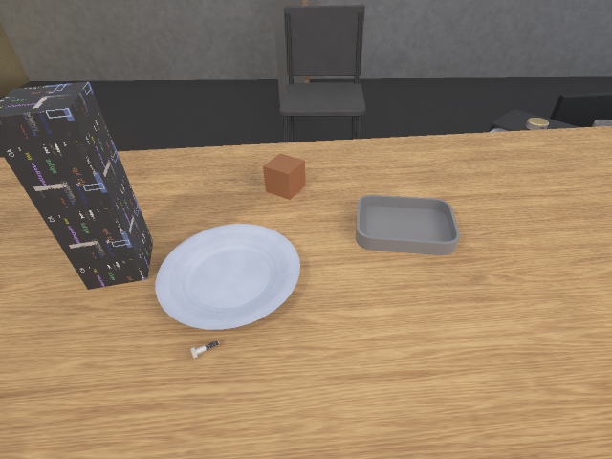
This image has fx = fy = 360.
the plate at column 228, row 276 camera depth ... 43.4 centimeters.
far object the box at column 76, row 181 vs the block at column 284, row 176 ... The block.
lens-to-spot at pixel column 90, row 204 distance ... 36.0 centimeters.
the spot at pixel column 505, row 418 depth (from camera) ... 30.8 centimeters.
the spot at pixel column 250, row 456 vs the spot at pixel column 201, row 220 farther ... The spot at pixel column 201, row 220.
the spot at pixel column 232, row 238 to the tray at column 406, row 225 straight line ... 23.7 centimeters.
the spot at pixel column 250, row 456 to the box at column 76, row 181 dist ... 28.9 centimeters.
